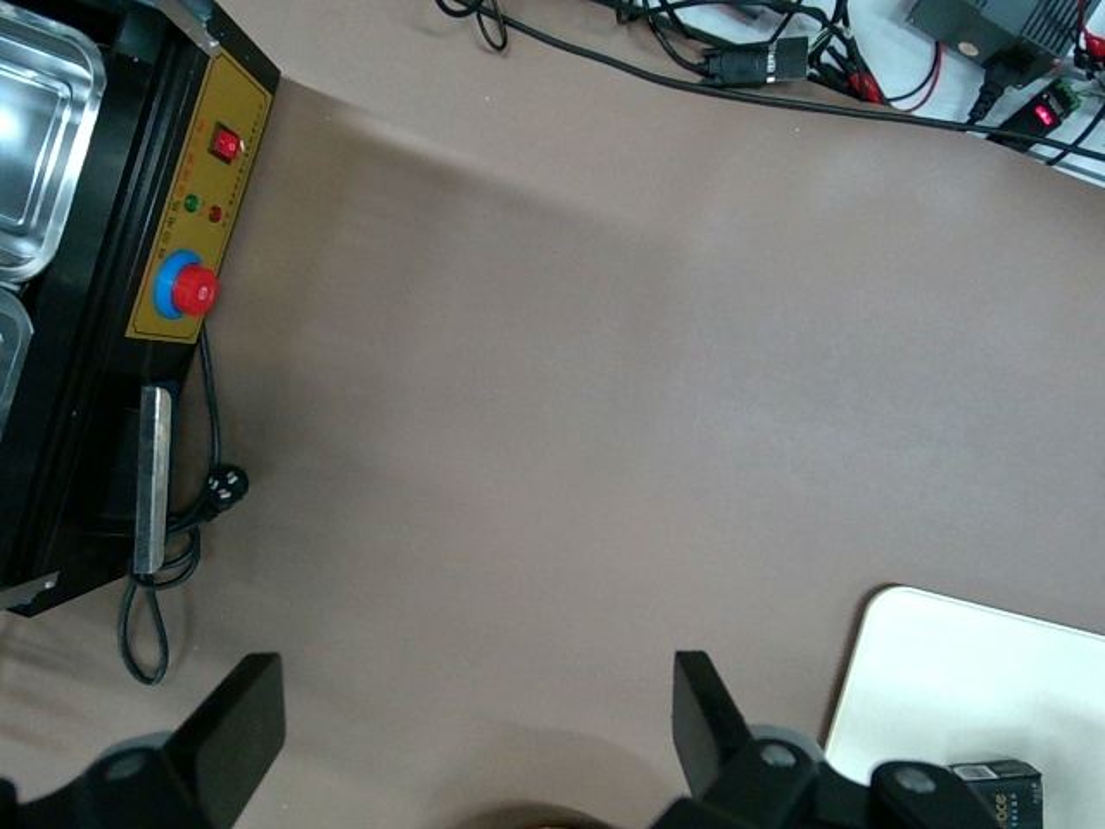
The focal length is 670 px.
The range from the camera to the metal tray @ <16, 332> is 403 millimetres.
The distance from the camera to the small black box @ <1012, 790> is 593 millimetres.
